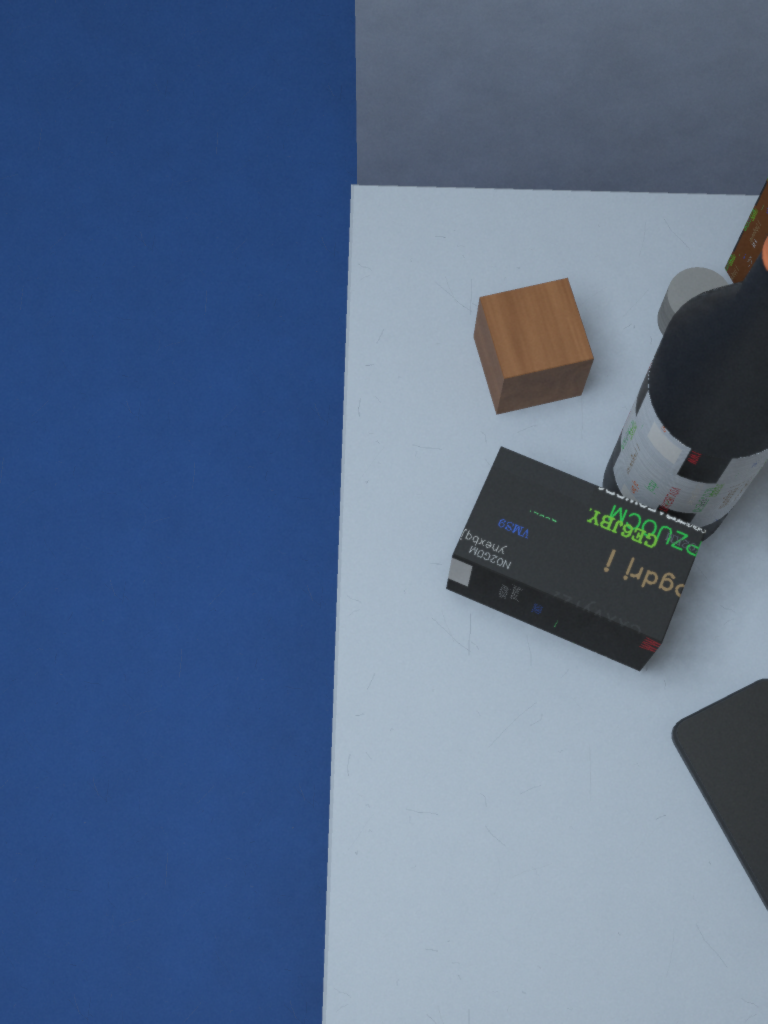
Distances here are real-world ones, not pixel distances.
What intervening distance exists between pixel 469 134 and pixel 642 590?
2.766ft

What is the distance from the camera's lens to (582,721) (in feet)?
2.717

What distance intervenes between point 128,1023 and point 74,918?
122 mm

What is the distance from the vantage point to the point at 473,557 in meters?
0.788

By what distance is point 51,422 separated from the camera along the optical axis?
5.642 ft

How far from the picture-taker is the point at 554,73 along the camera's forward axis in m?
1.406

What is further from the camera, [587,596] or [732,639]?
[732,639]

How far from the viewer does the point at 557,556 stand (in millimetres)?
789

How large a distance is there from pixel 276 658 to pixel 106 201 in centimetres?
62.2

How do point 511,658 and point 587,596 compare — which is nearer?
point 587,596

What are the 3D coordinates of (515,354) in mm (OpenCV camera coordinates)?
(76, -91, 843)

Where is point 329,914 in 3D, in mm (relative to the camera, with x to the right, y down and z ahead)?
(-30, 218, 792)

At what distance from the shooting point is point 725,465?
72.9 centimetres

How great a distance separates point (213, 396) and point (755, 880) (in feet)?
3.532

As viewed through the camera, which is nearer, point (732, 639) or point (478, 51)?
point (732, 639)

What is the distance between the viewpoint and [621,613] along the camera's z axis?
779mm

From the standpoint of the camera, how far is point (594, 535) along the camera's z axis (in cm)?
79.3

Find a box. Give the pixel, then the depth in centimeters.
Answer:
[574,559], 78.8 centimeters
